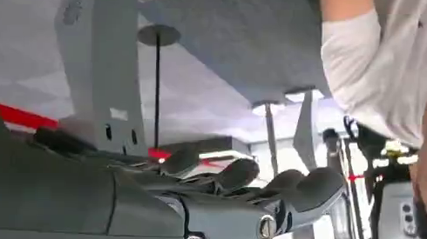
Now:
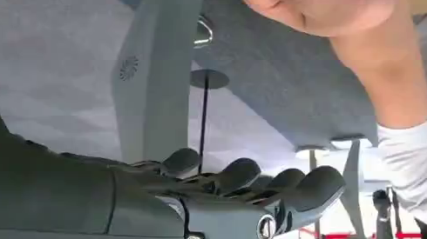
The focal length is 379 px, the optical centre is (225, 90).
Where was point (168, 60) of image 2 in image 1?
[113, 2]
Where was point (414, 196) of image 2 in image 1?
[351, 97]
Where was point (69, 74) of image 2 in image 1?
[11, 37]
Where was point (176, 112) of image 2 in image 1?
[125, 55]
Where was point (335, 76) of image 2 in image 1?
[284, 26]
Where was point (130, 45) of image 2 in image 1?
out of view
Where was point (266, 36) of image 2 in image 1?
out of view
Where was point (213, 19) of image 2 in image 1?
out of view
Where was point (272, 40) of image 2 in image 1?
out of view
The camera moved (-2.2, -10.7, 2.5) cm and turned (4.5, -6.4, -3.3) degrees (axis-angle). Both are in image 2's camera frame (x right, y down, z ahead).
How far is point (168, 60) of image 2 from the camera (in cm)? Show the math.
In image 1: (113, 2)
Lens distortion: small
Corrected for the turn = (113, 2) rotated by (-4.5, 6.4, 3.3) degrees = (163, 30)
Disparity in y = 30 - 60 = -30 px
Pixels from centre = 30 - 90 = -60 px
Depth = (focal length × move down - pixels from centre × move ahead) / disparity = (379 × (-10.7) - (-60) × 2.5) / (-30) = (-4055.3 - (-150)) / (-30) = -3905.3 / (-30) = 130.2 cm
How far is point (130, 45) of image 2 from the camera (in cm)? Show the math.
In image 1: out of view, so can't triangulate
Depth ≈ 131.4 cm
